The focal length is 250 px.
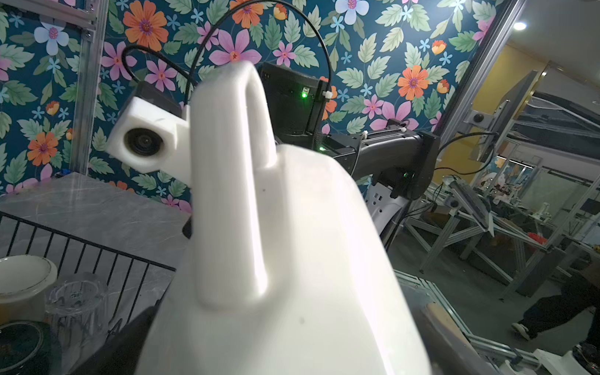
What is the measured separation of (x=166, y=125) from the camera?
0.150 m

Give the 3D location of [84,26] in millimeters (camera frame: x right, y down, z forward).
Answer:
(-541, -379, 578)

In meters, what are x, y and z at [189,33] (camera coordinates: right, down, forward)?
(-0.302, -0.394, 0.647)

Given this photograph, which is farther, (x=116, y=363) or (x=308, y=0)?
(x=308, y=0)

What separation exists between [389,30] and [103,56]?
79.3 centimetres

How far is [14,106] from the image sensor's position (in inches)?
19.87

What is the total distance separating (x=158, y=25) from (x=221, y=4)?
0.180 meters

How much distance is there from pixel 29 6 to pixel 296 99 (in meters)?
0.624

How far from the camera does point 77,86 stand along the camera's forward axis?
0.643 m

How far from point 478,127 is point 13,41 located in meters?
1.129

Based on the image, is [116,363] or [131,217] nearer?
[116,363]

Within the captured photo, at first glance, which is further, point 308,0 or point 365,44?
point 365,44

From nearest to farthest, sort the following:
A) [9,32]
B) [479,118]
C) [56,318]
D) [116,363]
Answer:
[116,363], [56,318], [9,32], [479,118]

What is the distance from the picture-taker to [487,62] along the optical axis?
0.702m

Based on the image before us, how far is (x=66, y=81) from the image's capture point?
0.608 m

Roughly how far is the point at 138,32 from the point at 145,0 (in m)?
0.078

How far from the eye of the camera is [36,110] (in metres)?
0.556

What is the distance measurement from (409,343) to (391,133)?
353 mm

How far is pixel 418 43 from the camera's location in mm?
694

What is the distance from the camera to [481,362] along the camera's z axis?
2.69 inches

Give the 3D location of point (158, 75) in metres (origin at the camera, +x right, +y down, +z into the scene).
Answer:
(-0.405, -0.300, 0.676)

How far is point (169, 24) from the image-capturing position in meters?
0.636

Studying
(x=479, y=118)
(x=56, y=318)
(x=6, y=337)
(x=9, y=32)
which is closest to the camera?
(x=6, y=337)
